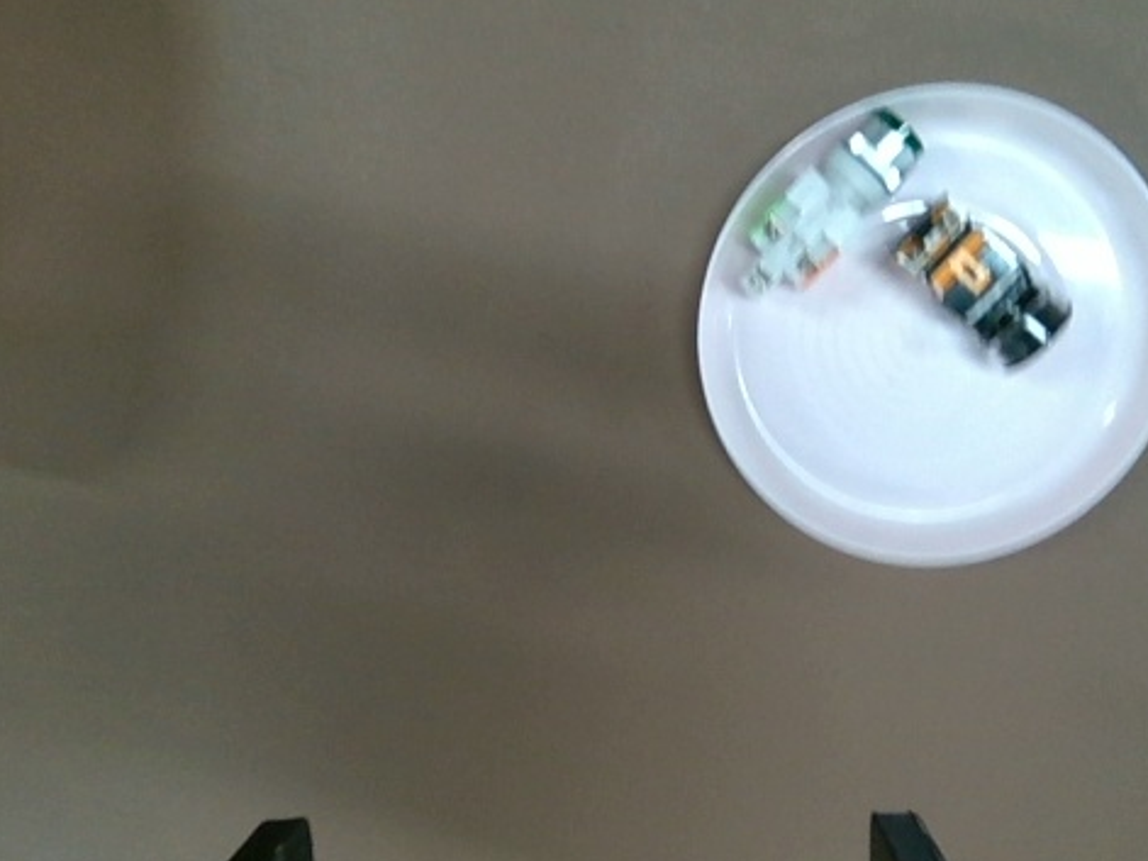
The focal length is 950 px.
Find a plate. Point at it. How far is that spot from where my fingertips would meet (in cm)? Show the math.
Where the fingertips would meet: pixel (591, 832), depth ≈ 16.4 cm
Plate: pixel (917, 469), depth ≈ 39.4 cm
Forward = object depth - fingertip depth = 39.4 - 16.4 = 23.0 cm
Right of the fingertips ≈ 12.1 cm
Down from the fingertips ≈ -6.8 cm
Distance = √(forward² + right² + down²) = √(23.0² + 12.1² + (-6.8)²) = 26.9 cm
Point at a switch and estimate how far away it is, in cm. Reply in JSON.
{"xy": [976, 281], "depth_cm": 34.5}
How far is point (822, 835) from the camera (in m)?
0.44
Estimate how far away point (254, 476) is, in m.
0.44
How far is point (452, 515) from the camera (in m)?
0.43
